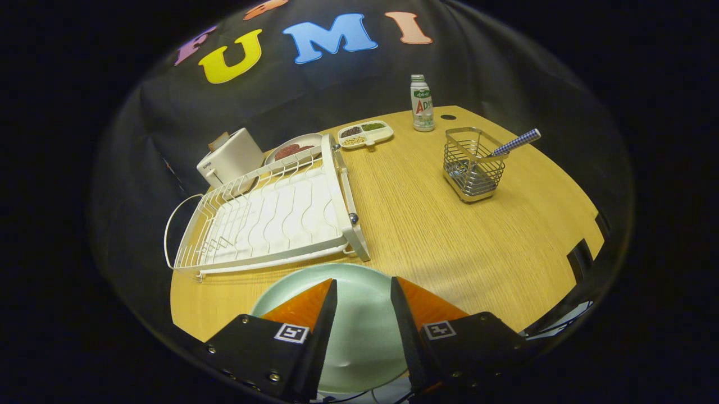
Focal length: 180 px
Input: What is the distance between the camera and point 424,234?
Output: approximately 234 mm
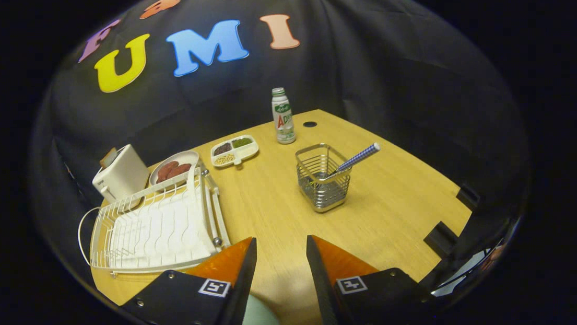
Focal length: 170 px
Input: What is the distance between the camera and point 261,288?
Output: approximately 168 mm
